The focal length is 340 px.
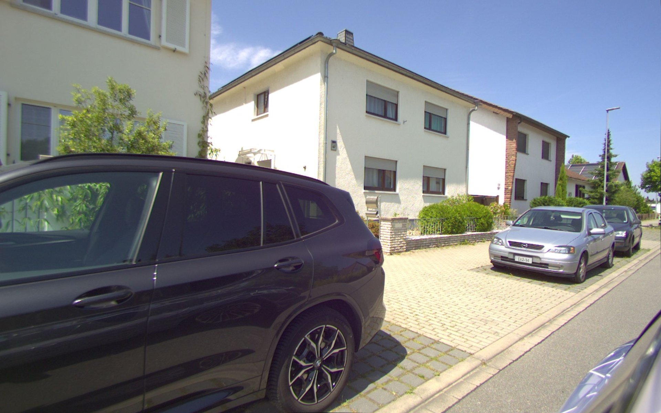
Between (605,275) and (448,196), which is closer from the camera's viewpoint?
(605,275)

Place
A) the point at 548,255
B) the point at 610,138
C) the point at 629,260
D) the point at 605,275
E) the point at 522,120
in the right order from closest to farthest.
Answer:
the point at 548,255 < the point at 605,275 < the point at 629,260 < the point at 522,120 < the point at 610,138

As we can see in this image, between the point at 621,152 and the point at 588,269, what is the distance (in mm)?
23868

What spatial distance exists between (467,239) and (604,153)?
20744 mm

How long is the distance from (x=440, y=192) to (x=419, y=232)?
22.7 ft

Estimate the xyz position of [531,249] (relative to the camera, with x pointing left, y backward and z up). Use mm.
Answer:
(-4043, -6719, -883)

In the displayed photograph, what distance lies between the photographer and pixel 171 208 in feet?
6.02

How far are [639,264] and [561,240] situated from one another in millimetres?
4480

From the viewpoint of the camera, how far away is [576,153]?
208ft

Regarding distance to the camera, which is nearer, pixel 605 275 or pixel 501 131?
pixel 605 275

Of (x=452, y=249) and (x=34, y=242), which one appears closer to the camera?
(x=34, y=242)

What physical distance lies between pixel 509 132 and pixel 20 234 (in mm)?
22705

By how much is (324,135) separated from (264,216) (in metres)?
9.55

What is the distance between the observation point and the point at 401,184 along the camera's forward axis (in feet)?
46.7

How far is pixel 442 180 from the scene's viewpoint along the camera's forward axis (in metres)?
16.8

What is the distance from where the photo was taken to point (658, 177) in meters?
24.0

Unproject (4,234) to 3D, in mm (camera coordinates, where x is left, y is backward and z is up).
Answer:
(2308, -2456, -220)

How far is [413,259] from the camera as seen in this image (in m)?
8.35

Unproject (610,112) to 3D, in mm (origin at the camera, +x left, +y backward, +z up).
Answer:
(-19943, -23966, 6090)

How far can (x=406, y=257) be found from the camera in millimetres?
8559

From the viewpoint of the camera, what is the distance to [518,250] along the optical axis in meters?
6.83

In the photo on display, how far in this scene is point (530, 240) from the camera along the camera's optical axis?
6817 mm

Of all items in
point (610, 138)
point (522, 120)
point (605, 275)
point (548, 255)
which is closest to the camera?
point (548, 255)
